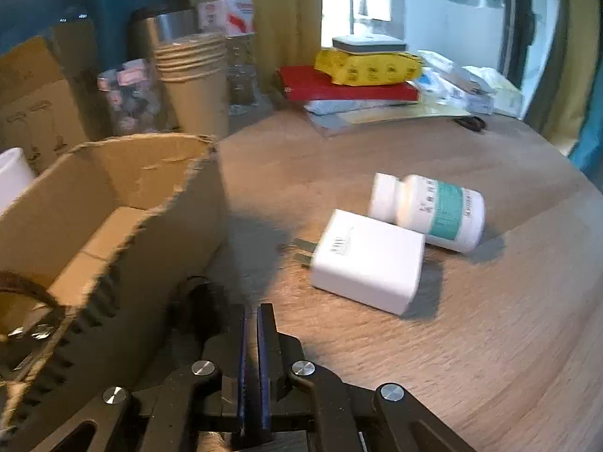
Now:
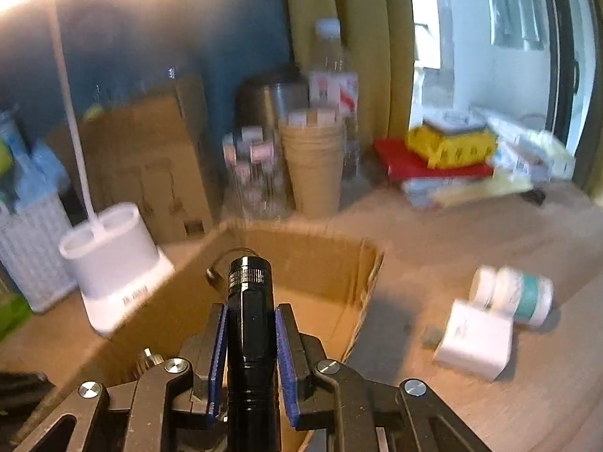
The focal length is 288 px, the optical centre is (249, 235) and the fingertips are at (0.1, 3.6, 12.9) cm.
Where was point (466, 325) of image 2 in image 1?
[349, 237]
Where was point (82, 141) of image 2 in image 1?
out of view
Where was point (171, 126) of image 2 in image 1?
[45, 67]
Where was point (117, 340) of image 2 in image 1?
out of view
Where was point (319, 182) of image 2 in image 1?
[196, 100]
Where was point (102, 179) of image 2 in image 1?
out of view
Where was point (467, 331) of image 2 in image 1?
[351, 245]
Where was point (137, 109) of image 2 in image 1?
[14, 56]
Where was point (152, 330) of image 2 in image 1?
[4, 255]
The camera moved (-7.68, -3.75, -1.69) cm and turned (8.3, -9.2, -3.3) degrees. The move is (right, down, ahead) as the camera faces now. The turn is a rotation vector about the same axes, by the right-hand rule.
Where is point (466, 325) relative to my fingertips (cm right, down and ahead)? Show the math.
In image 1: (349, 237)
Lens distortion: too large to triangulate
Depth by eye: about 15.4 cm
Right of the camera: about 15.4 cm
Down from the camera: about 6.4 cm
From the fingertips = (right, down, depth) - fingertips = (15.4, 6.4, 15.4) - (0.1, 3.6, 12.9) = (15.3, 2.8, 2.5) cm
Would the fingertips close on that exact spot? no
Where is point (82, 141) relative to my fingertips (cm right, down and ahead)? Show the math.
In image 1: out of view, so can't triangulate
Depth by eye: about 24.5 cm
Right of the camera: about -16.9 cm
Down from the camera: about -9.6 cm
From the fingertips = (right, down, depth) - fingertips = (-16.9, -9.6, 24.5) - (0.1, 3.6, 12.9) = (-17.0, -13.2, 11.6) cm
Would the fingertips close on that exact spot? no
